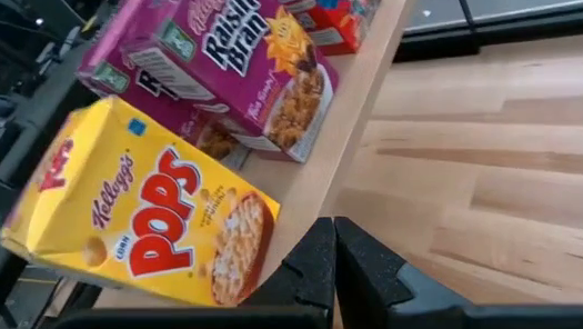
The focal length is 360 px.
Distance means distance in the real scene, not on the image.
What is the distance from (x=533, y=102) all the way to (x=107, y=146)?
34.5cm

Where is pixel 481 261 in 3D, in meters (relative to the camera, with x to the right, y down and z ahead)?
(0.154, 0.079, 0.284)

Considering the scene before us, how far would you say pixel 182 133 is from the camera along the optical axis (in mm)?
249

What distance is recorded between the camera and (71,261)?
14.2 centimetres

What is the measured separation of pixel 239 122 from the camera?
0.693 feet

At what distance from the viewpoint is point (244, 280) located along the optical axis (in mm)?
209

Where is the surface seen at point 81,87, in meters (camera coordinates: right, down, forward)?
(-0.533, -0.196, 0.928)

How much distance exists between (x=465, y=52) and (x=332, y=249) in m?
0.386

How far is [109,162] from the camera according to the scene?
0.155 m

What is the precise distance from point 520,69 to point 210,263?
339mm

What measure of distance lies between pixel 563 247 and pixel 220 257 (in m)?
0.246

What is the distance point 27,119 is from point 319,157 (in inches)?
40.49

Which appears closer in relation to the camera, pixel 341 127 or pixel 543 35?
pixel 341 127

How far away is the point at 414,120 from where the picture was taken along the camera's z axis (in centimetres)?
39.1

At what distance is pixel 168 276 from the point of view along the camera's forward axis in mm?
173

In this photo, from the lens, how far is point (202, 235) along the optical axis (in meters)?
0.189

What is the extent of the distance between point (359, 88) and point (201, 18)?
0.115 m

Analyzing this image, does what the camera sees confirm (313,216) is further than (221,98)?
Yes

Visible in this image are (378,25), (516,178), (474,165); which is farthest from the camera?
(474,165)

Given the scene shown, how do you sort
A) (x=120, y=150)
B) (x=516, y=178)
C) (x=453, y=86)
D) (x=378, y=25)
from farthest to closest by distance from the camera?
(x=453, y=86) > (x=516, y=178) > (x=378, y=25) > (x=120, y=150)

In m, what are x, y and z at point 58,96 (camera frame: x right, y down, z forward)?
(-0.586, -0.171, 0.918)

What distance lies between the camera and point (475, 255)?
289mm
